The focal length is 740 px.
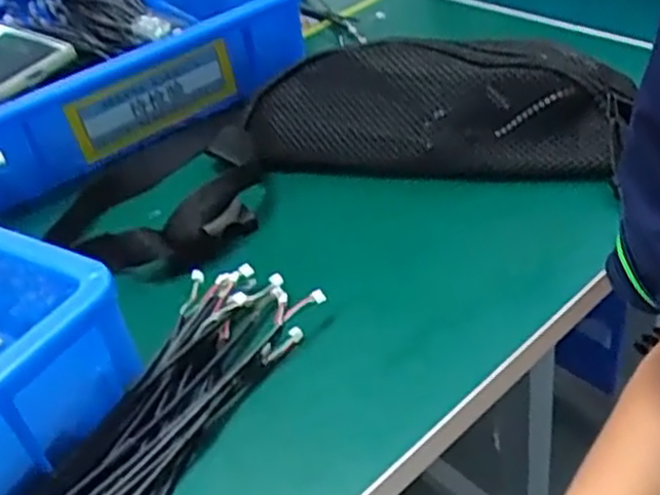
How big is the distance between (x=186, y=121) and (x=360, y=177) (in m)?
0.173

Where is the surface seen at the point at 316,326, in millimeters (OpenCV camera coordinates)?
(-7, 42, 399)

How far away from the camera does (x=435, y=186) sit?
474 millimetres

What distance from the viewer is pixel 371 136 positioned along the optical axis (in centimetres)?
49.3

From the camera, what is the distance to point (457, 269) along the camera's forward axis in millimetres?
430

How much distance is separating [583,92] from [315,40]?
1.089ft

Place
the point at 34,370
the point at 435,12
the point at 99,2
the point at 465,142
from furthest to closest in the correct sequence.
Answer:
1. the point at 99,2
2. the point at 435,12
3. the point at 465,142
4. the point at 34,370

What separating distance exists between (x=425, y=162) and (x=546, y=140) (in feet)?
0.254

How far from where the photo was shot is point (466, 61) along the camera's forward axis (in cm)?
47.8

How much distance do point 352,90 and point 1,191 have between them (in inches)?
10.18

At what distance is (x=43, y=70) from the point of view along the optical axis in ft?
2.105

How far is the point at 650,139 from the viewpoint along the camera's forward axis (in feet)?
0.931

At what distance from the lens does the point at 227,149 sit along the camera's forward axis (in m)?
0.529

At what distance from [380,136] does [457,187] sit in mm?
63

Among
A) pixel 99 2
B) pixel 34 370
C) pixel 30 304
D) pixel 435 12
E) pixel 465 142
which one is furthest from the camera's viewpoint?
pixel 99 2

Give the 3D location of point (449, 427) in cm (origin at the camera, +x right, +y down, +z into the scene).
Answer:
(5.5, 8.3, 34.2)

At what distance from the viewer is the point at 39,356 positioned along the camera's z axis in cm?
31.7

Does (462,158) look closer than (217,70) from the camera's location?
Yes

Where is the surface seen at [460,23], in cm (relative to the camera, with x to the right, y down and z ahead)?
(13.3, -22.9, 75.4)

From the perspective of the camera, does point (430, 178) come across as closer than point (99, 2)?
Yes

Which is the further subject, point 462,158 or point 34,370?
point 462,158

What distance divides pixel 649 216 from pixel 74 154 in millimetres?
411

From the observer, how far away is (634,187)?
307 millimetres
